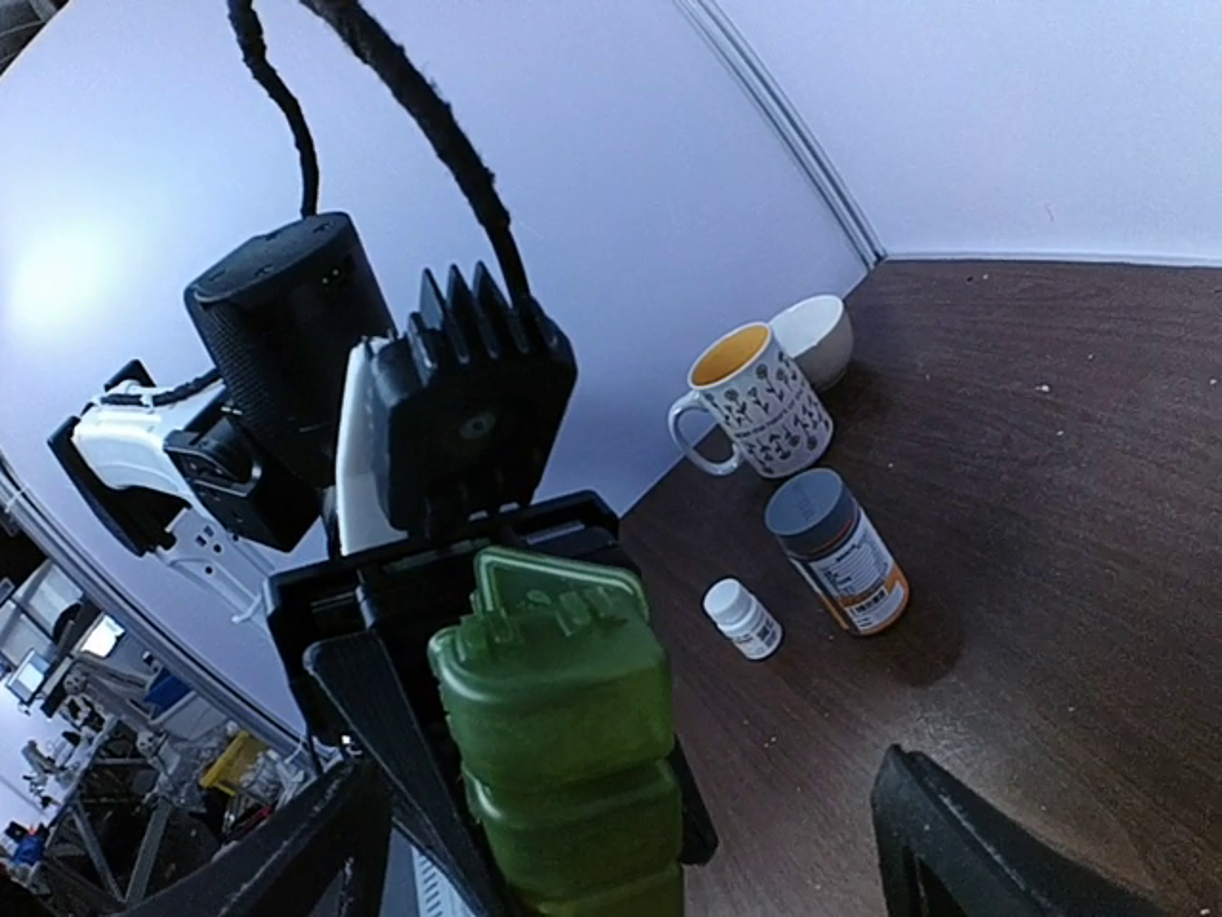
Prompt: To crop the patterned mug @ column 745, row 381 out of the photo while keeping the white bottle @ column 732, row 606, which edge should you trim from: bottom or top?
Response: top

Prompt: Which is safer from a crop that removes the top part of the photo, the white bottle @ column 732, row 606 or the patterned mug @ column 745, row 381?
Response: the white bottle

